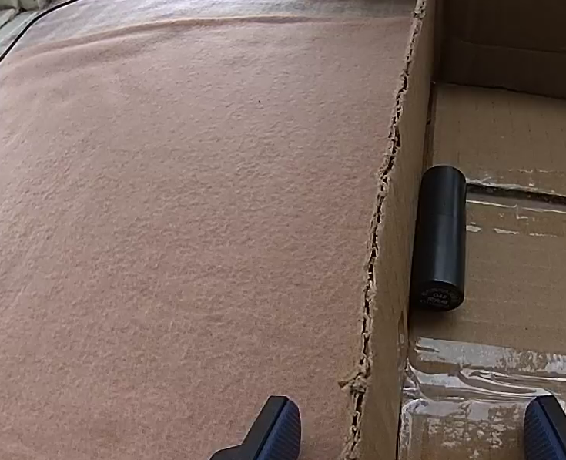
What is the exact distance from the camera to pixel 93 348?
0.544 feet

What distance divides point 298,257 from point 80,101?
222 millimetres

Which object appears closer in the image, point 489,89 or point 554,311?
point 554,311

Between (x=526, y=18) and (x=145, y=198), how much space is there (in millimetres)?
203

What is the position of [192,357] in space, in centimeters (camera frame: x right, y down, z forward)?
(-3.2, 4.2, 15.5)

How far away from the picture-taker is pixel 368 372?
100 mm

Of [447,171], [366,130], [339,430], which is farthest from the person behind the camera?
[366,130]

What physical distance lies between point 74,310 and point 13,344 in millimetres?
34

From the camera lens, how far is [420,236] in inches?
6.27

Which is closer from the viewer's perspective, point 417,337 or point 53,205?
point 417,337

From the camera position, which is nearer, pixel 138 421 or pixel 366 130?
pixel 138 421

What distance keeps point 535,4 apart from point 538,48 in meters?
0.025

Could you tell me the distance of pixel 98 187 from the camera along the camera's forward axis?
229mm

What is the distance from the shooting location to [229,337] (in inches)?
6.19

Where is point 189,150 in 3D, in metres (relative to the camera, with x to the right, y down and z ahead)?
(-0.048, -0.039, 0.233)

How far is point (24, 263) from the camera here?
0.206 meters

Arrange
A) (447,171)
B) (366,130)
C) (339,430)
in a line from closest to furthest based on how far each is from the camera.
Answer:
(339,430)
(447,171)
(366,130)

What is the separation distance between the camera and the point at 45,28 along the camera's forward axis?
437 mm

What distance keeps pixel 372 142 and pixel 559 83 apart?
0.366 ft

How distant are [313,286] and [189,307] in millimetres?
46

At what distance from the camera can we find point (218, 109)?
25.3cm

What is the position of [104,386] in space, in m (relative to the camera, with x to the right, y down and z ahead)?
(-0.066, 0.052, 0.154)

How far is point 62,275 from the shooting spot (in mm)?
194
